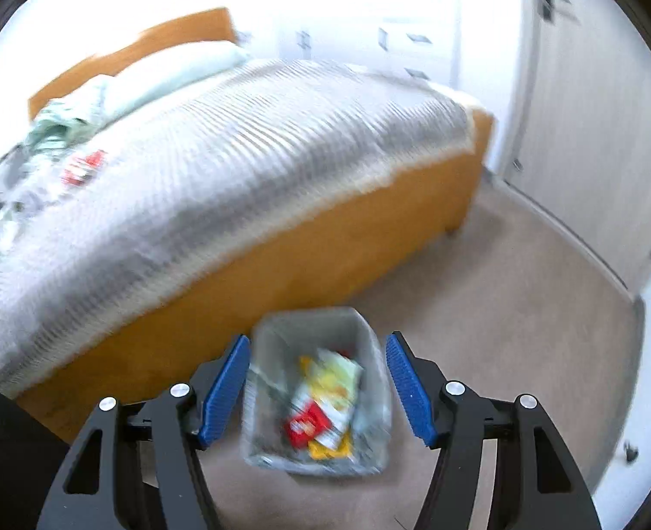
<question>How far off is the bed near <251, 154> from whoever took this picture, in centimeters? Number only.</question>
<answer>31.0</answer>
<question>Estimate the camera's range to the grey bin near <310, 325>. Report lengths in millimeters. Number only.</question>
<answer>482</answer>
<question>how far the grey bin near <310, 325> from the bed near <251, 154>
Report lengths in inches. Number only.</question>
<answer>12.3</answer>
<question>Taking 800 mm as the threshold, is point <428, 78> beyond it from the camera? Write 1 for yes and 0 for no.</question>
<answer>1</answer>
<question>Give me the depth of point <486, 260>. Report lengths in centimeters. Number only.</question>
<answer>76.3</answer>
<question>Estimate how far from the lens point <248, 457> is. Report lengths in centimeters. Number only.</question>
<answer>30.1</answer>
